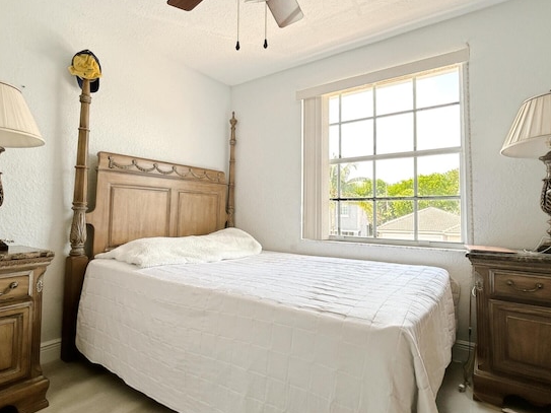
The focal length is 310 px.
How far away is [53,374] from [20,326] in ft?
2.08

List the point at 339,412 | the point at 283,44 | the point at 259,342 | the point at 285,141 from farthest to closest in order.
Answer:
the point at 285,141
the point at 283,44
the point at 259,342
the point at 339,412

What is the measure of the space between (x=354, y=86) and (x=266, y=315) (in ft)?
7.60

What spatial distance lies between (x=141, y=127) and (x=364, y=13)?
2068 millimetres

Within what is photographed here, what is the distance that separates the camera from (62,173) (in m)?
2.19

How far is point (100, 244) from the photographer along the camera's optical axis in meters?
2.29

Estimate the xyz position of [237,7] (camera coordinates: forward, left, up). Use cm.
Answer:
(219, 28, 146)

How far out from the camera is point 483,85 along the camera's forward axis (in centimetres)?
232

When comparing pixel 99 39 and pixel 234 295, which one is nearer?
pixel 234 295

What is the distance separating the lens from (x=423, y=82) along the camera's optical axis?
267 centimetres

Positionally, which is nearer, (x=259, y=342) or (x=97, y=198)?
(x=259, y=342)

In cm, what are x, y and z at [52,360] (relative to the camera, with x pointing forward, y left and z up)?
(210, 158, -108)

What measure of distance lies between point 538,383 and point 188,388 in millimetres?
1768

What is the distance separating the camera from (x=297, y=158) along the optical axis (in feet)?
10.3

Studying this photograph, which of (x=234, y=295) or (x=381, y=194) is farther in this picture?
(x=381, y=194)

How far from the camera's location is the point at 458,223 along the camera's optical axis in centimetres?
252

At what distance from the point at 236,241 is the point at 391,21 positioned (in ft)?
7.34

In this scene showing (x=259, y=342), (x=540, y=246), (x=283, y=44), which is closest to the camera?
(x=259, y=342)

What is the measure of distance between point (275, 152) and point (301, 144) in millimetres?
321

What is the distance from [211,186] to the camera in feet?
10.8

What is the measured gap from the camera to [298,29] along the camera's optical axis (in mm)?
2509

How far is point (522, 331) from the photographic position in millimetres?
1718

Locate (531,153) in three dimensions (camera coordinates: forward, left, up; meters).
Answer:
(1.97, -1.56, 0.33)
